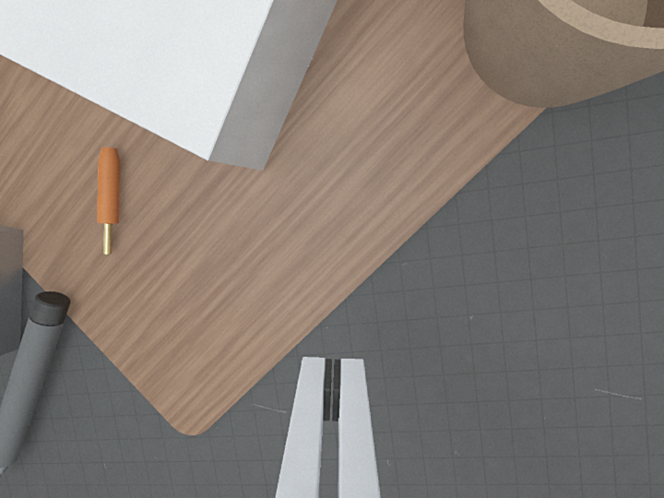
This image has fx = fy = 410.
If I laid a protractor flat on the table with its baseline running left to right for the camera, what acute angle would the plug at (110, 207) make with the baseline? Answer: 84°
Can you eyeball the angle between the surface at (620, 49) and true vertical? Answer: 0°
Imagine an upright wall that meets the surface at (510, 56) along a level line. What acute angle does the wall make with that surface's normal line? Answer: 87°
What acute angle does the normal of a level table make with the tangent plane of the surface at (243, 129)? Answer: 0°
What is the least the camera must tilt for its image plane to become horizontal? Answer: 13°
